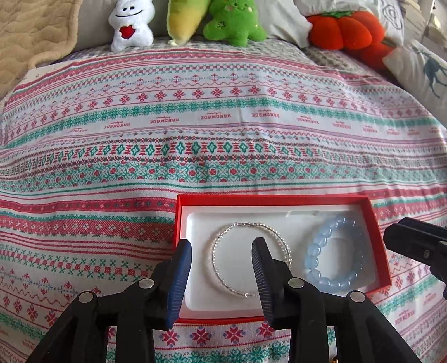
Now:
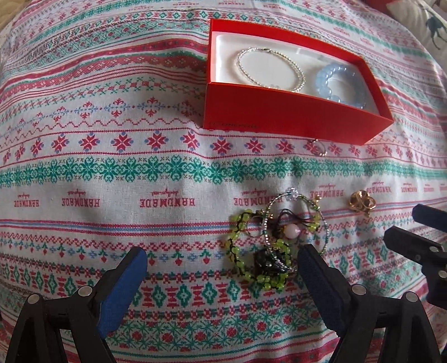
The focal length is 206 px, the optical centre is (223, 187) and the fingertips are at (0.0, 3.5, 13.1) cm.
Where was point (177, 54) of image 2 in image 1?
[151, 221]
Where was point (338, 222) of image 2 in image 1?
out of view
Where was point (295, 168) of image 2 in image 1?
[273, 353]
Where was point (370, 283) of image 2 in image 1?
out of view
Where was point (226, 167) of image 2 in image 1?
[205, 356]
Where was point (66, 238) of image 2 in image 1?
out of view
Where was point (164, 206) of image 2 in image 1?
out of view
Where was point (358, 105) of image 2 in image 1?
[352, 275]
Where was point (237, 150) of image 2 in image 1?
[215, 341]
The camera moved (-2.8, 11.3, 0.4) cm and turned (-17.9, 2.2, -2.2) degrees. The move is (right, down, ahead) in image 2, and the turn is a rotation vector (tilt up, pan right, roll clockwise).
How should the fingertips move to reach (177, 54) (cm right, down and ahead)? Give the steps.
In image 1: (151, 221)
Lens distortion: too large to triangulate
Estimated depth: about 18.1 cm
Right of the camera: about -4.9 cm
Down from the camera: about -14.1 cm
Offset = (right, down, depth) - fingertips = (-4.9, -14.1, 18.1) - (0.0, 3.5, 13.1) = (-4.9, -17.6, 5.0) cm
Between the fingers? no
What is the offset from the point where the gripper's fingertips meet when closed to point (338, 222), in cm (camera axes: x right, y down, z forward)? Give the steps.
In image 1: out of view, so can't triangulate
Estimated depth: about 16.3 cm
Right of the camera: about 10.3 cm
Down from the camera: about 3.2 cm
Offset = (right, down, depth) - fingertips = (10.3, 3.2, 16.3) - (0.0, 3.5, 13.1) = (10.3, -0.3, 3.2) cm
Between the fingers? no
